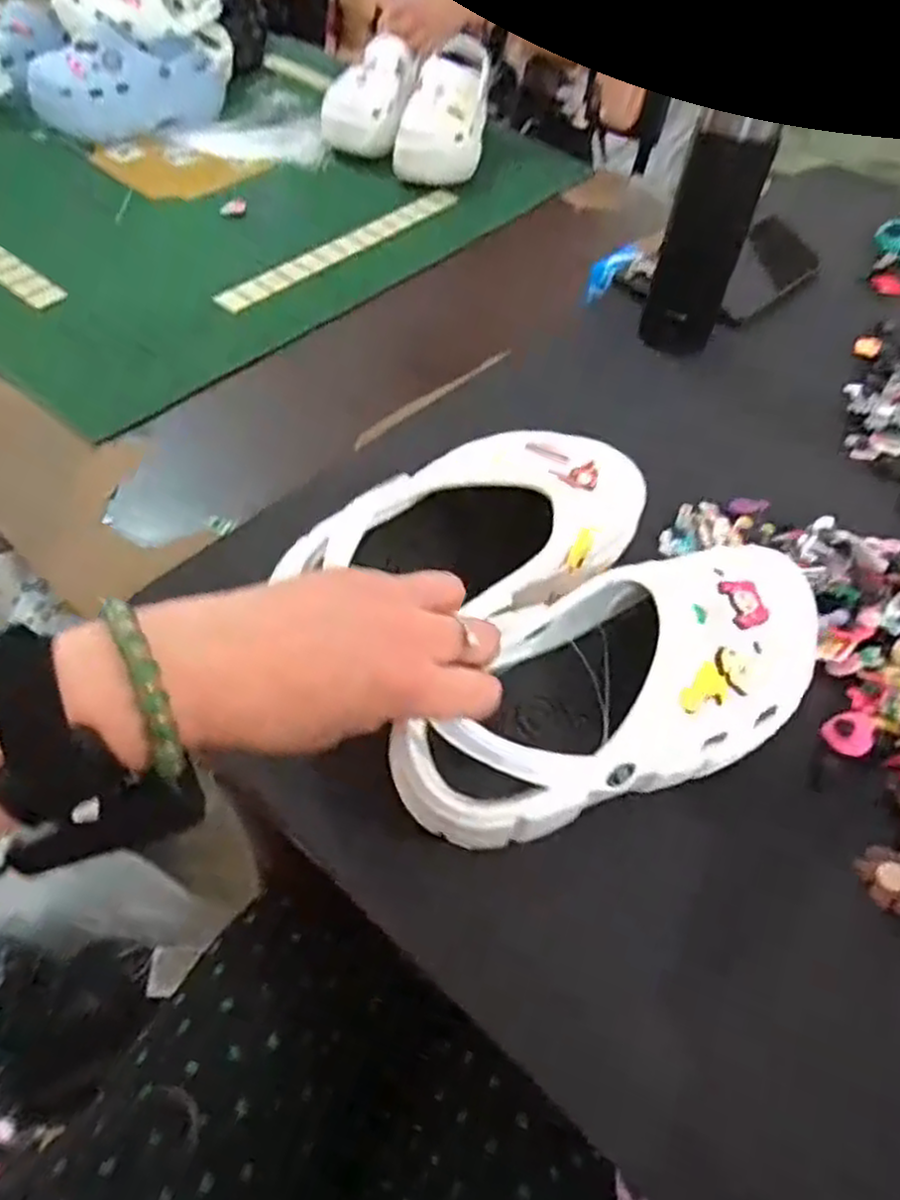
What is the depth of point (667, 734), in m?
0.338
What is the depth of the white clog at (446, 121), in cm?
106.5
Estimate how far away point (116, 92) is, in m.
1.052
